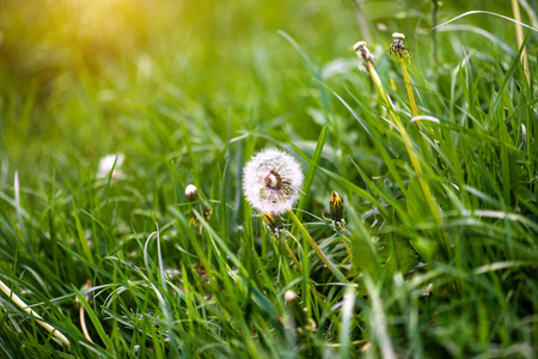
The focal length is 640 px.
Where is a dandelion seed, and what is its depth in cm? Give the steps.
Location: (271, 181)
Endpoints: (271, 148), (274, 213)
Apparent size = √((274 − 271)² + (213 − 148)²) = 65 px
Real size ≈ 4.2 cm
Distance from the camera = focal length × real size ÷ apparent size = 640 × 4.2 ÷ 65 = 41.4 cm
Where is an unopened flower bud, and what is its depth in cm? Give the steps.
Location: (337, 212)
Endpoints: (334, 190), (340, 231)
Apparent size = √((340 − 334)² + (231 − 190)²) = 41 px
Real size ≈ 2.6 cm
Distance from the camera = focal length × real size ÷ apparent size = 640 × 2.6 ÷ 41 = 40.6 cm
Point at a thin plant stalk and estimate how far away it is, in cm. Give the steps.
Location: (407, 145)
Endpoints: (368, 65), (440, 223)
Apparent size = √((440 − 368)² + (223 − 65)²) = 174 px
Real size ≈ 10.8 cm
Distance from the camera = focal length × real size ÷ apparent size = 640 × 10.8 ÷ 174 = 39.7 cm
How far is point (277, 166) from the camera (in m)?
0.417
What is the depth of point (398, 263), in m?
0.408
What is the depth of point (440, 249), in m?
0.388
